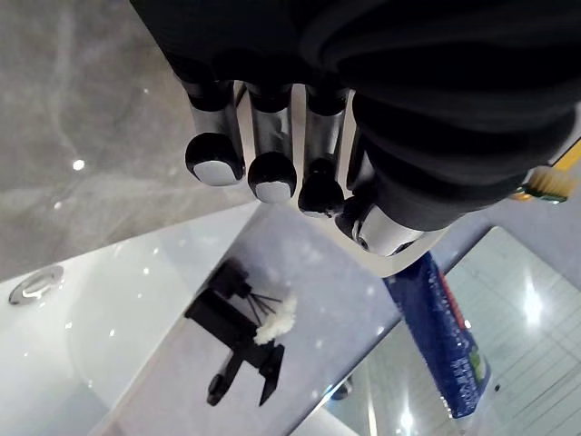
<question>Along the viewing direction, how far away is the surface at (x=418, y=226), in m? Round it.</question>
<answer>0.08 m</answer>
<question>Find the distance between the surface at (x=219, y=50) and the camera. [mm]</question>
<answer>74 mm</answer>
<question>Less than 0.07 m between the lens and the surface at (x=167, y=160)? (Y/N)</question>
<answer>N</answer>
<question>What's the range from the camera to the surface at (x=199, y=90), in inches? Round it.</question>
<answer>4 in</answer>
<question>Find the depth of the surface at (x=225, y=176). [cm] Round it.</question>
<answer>11 cm</answer>
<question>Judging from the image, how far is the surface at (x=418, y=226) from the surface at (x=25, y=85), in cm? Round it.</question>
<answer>11 cm</answer>
